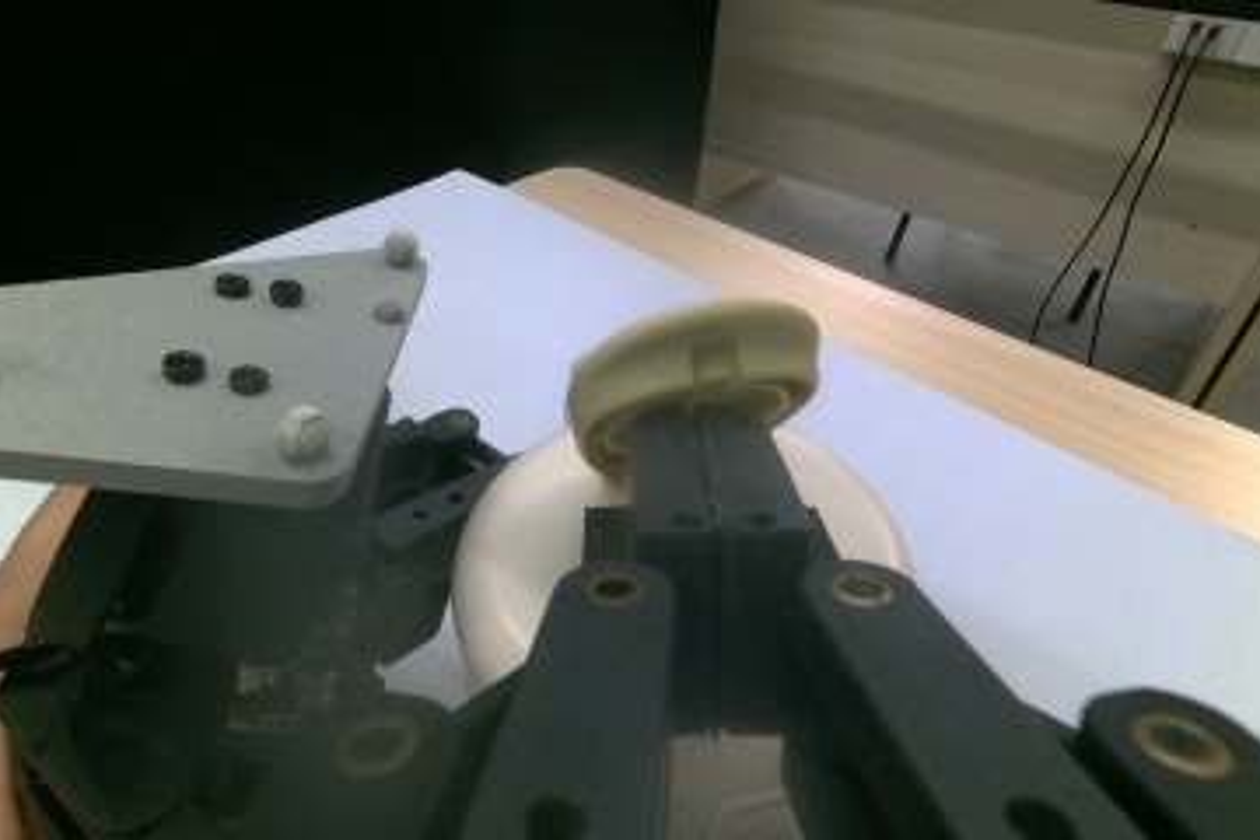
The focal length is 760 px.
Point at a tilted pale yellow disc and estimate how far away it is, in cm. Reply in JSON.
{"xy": [694, 369], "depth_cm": 9.9}
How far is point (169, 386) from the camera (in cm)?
8.5
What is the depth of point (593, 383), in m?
0.10
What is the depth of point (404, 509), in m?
0.16
